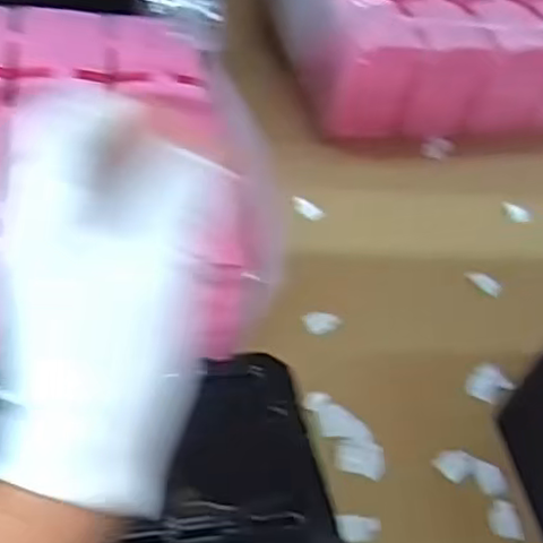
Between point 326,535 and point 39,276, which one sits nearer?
point 39,276

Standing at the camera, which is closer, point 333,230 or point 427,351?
point 427,351

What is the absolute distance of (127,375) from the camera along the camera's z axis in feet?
0.77

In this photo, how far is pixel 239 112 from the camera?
1.879 ft

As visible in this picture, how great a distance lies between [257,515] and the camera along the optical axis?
0.45 metres

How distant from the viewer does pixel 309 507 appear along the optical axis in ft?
1.51

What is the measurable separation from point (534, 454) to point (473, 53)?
366 millimetres

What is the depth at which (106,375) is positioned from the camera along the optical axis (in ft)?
0.77

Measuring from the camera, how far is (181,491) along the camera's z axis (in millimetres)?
456

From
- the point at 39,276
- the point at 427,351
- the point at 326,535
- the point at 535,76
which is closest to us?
the point at 39,276

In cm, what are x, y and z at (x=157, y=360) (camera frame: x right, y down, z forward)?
(-3.7, 2.9, 23.8)

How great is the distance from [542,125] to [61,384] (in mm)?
683

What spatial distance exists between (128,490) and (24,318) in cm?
6.3

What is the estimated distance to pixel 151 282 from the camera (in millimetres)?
237

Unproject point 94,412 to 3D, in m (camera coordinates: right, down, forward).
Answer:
(-0.056, 0.044, 0.233)

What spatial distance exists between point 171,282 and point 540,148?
25.37 inches

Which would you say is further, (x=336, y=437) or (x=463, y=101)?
(x=463, y=101)

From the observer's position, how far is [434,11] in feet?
2.31

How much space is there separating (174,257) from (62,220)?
0.04 metres

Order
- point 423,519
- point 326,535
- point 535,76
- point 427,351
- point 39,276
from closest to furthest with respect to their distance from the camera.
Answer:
point 39,276 → point 326,535 → point 423,519 → point 427,351 → point 535,76

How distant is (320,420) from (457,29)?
0.38 m

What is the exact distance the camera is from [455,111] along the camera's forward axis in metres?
0.75

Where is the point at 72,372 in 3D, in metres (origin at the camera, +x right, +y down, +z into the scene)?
(-0.063, 0.032, 0.232)
